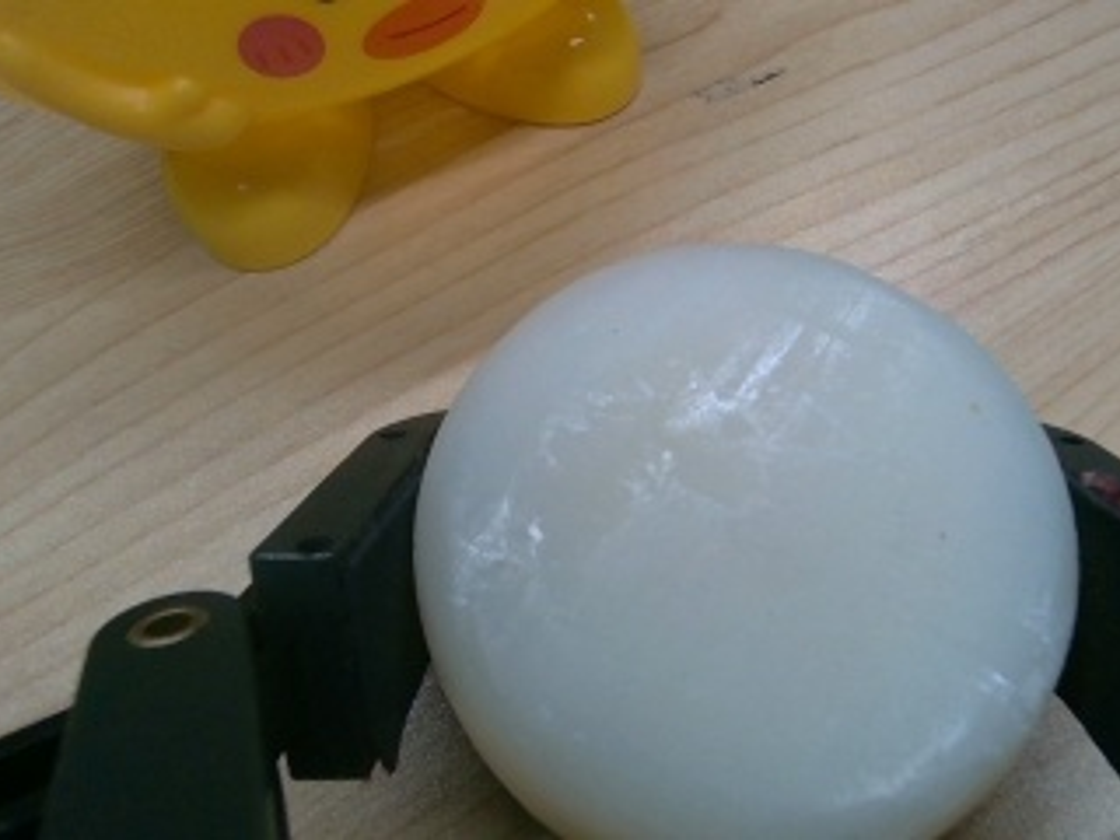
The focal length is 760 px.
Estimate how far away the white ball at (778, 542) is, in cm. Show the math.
Real span ≈ 5.7 cm
Endpoints: (418, 542), (1072, 542)
Span in the image = 1072 - 418 = 654 px
Depth = focal length × real span / span in the image = 760 × 5.7 / 654 = 6.6 cm
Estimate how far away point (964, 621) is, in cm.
6.0
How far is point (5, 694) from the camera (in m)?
0.099
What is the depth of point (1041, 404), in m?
0.116
